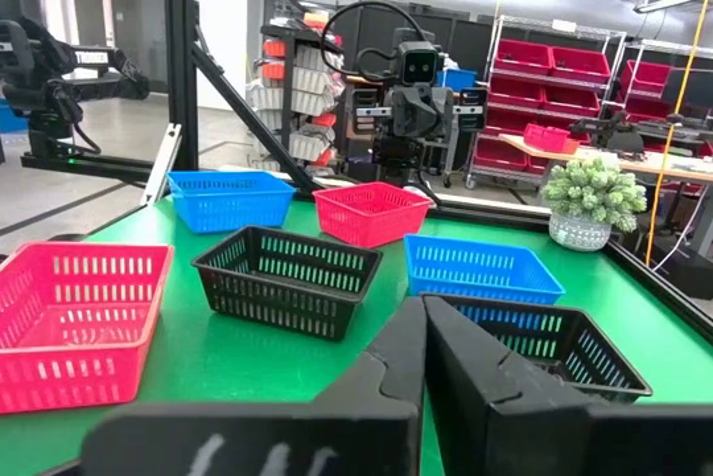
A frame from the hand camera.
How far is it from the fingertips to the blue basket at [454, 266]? 39.3 cm.
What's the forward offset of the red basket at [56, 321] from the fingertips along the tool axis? 20.2 cm.
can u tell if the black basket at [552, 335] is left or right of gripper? Right.
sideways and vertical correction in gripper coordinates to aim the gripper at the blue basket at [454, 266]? 7.5 cm right / 14.4 cm down.
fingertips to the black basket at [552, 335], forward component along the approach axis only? 23.0 cm.
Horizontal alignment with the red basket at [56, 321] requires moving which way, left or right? Left.
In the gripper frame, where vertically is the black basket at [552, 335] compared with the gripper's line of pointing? 15.4 cm down.
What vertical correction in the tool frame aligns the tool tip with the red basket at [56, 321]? 12.5 cm down.
